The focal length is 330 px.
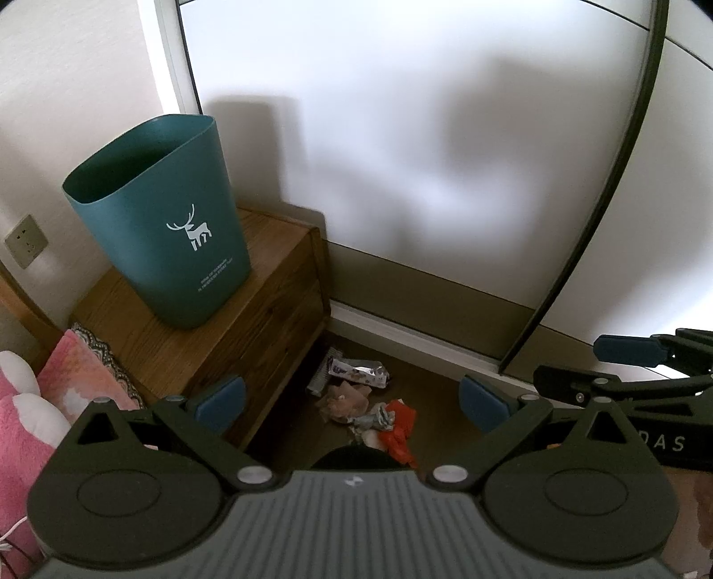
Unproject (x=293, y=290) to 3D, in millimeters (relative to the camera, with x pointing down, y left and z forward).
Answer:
(-12, 142, 682)

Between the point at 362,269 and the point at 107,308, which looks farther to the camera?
the point at 362,269

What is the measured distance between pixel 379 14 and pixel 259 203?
0.546m

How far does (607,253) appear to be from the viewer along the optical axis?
0.439m

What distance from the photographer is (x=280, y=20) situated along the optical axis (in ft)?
1.328

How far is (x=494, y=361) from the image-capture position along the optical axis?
2.728 ft

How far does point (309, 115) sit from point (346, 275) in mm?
419

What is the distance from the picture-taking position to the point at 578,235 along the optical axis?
471 mm

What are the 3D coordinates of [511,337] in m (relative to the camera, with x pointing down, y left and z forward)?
(0.099, -0.359, 0.733)

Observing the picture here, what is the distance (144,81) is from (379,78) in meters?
0.532

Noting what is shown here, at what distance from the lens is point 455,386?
2.952ft

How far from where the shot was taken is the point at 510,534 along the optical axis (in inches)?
1.56

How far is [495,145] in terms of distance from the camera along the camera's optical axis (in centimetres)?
44.1

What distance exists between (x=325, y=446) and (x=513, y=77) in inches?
34.25

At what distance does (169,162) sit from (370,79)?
1.090 ft

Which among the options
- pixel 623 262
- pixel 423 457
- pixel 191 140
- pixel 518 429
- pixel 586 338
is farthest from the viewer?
pixel 423 457

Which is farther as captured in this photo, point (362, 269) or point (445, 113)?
point (362, 269)

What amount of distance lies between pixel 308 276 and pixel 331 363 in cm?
26.2

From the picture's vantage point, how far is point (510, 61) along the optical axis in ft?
1.091

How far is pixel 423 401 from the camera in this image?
0.875 metres

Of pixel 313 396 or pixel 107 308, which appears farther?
pixel 313 396

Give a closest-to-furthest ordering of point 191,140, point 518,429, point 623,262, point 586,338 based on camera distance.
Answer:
point 518,429 → point 191,140 → point 623,262 → point 586,338

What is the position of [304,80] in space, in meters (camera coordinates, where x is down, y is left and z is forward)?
(-0.379, 0.101, 0.487)
